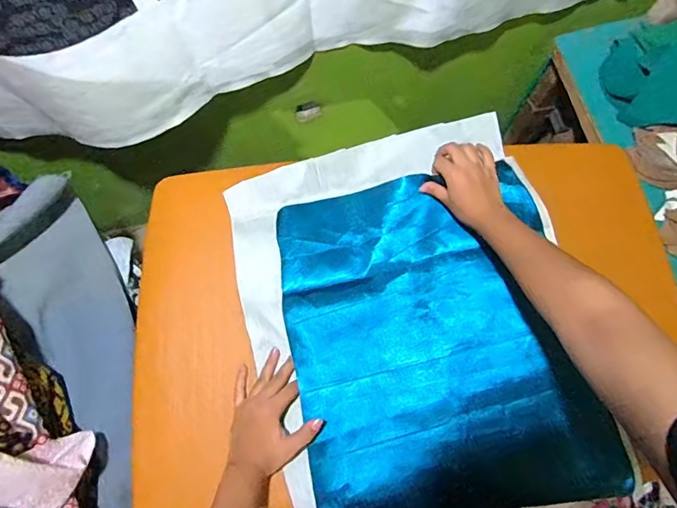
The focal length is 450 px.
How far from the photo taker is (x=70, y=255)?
29.19 inches

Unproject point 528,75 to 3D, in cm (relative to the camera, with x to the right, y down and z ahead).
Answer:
(44.3, -41.5, 102.8)

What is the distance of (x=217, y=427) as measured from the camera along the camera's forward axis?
62.2 centimetres

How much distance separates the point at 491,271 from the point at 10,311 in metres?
0.677

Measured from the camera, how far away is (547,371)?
591 mm

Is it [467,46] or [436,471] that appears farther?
[467,46]

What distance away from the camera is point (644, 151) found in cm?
79.0

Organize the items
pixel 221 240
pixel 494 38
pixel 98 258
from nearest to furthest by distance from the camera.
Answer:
pixel 221 240 → pixel 98 258 → pixel 494 38

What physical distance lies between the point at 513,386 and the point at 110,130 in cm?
74.7

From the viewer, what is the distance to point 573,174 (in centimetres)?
73.9

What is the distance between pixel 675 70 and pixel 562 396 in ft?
2.128

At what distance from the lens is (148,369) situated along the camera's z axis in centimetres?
60.7

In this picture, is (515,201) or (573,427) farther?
(515,201)

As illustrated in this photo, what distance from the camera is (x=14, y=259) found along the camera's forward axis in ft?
2.229

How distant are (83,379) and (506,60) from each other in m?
1.045

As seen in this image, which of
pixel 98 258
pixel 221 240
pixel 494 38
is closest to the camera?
pixel 221 240

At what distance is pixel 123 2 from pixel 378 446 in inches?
25.89

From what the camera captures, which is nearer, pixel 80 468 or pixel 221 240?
pixel 80 468

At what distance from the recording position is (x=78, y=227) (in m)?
0.777

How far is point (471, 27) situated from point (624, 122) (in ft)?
1.086

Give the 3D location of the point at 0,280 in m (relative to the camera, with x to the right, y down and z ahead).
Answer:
(-0.480, 0.037, 0.654)

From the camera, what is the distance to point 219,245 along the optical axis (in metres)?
0.691

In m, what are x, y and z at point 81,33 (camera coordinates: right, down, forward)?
(-0.337, -0.289, 0.587)
